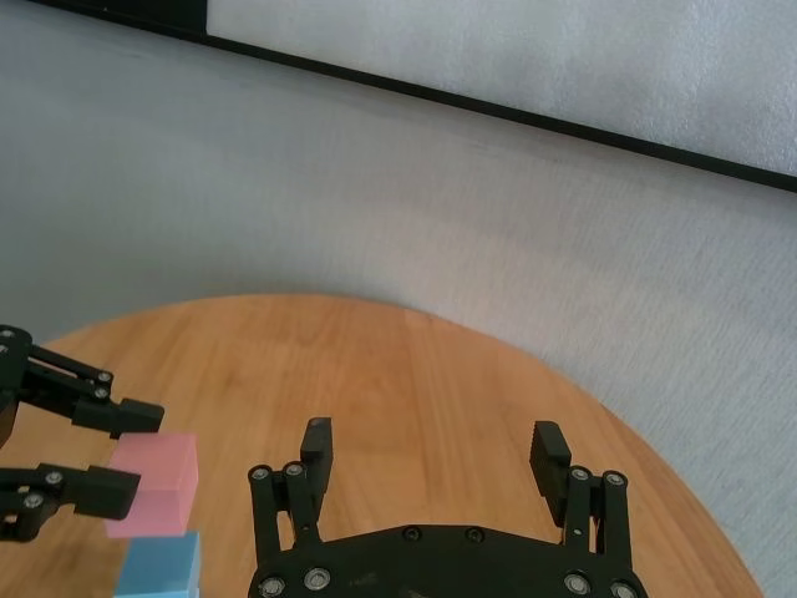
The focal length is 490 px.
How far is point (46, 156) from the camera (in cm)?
79.0
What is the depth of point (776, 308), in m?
0.45
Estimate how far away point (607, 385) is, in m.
0.54
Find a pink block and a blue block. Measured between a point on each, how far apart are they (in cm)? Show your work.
Pink block: pixel (165, 457), depth ≈ 20.2 cm
Blue block: pixel (162, 566), depth ≈ 22.0 cm
Difference across the image ≈ 5.6 cm
Depth difference = 22.0 − 20.2 = 1.8 cm
Straight-line distance = √(difference across the image² + depth difference²) = √(5.6² + 1.8²) = 5.9 cm
